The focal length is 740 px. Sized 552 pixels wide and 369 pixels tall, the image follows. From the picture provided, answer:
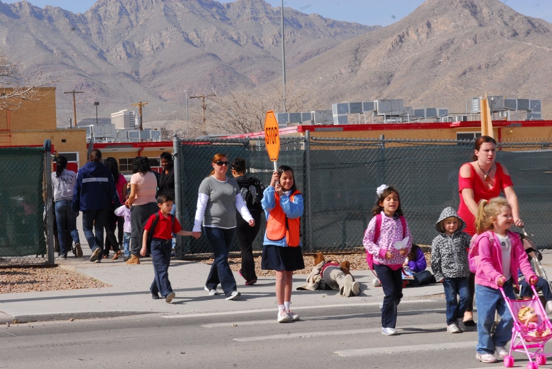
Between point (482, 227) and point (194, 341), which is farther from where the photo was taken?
point (194, 341)

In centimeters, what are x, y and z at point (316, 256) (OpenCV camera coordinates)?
(55, 98, 1003)

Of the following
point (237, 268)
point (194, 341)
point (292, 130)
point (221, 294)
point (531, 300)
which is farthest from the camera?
point (292, 130)

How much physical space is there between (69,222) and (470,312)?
25.1 feet

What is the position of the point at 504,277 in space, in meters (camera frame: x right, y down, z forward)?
(1.76, 0.71, 5.73)

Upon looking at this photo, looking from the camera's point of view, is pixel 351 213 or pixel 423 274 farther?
pixel 351 213

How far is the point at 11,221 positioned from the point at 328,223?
17.1 ft

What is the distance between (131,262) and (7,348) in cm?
511

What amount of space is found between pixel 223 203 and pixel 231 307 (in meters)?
1.24

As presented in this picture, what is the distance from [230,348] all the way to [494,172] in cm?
311

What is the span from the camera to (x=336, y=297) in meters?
9.33

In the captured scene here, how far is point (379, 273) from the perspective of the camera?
7016 millimetres

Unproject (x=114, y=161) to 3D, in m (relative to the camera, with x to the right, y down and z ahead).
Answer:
(-2.83, -0.41, 13.03)

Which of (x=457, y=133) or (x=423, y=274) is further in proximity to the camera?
(x=457, y=133)

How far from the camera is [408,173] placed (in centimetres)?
1310

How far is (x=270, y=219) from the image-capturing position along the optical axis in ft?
25.7

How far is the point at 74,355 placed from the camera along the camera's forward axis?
652 cm

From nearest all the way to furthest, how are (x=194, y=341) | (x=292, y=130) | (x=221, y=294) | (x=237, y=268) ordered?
(x=194, y=341), (x=221, y=294), (x=237, y=268), (x=292, y=130)

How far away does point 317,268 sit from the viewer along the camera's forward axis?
9844 millimetres

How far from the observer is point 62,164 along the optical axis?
12.7 metres

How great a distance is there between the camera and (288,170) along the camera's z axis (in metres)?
7.77

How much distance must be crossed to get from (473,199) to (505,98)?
29.6 meters

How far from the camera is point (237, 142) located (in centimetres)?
1252
